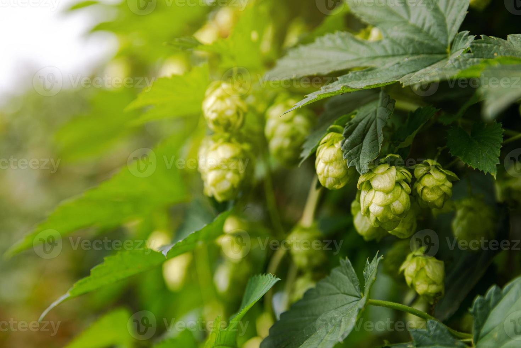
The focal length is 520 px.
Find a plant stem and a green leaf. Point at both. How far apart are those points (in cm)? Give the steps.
Plant stem: at (416, 314), depth ≈ 22.8 cm
Green leaf: at (138, 261), depth ≈ 27.0 cm
Gap across the image ≈ 13.3 cm
Depth gap = 27.0 − 22.8 = 4.2 cm
Total distance = √(gap across the image² + depth gap²) = √(13.3² + 4.2²) = 13.9 cm
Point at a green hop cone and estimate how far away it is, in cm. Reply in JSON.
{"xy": [385, 194], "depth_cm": 21.1}
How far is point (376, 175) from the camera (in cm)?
21.6
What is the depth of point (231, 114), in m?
0.290
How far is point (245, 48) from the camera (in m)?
0.324
